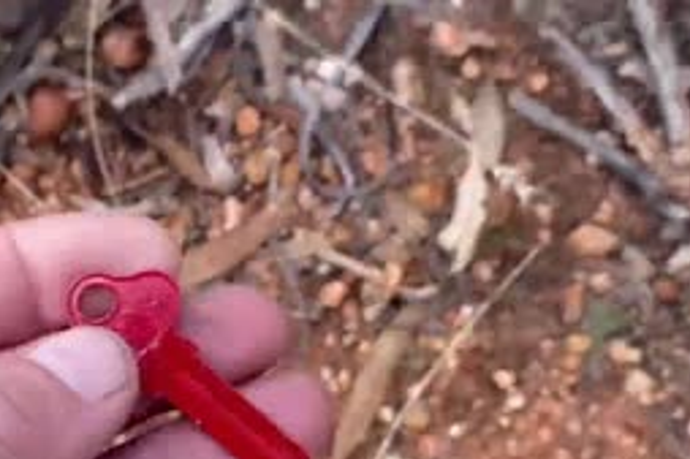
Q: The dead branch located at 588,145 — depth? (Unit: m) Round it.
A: Approx. 1.12m.
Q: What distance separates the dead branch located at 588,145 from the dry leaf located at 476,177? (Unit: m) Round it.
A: Approx. 0.04m.
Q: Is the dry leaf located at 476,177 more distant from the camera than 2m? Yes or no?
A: No.
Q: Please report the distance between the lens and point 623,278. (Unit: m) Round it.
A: Approx. 1.11m.
